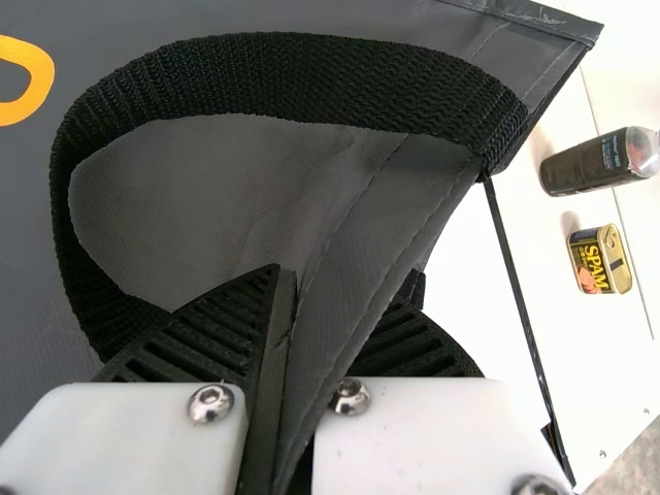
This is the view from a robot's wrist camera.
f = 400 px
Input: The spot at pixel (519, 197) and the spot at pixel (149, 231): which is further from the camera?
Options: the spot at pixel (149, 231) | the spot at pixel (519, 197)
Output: the spot at pixel (519, 197)
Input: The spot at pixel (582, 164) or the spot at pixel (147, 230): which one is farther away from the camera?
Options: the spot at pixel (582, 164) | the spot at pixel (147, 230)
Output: the spot at pixel (582, 164)
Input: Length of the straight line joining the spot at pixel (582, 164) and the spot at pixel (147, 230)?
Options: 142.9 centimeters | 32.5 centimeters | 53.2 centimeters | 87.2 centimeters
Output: 53.2 centimeters
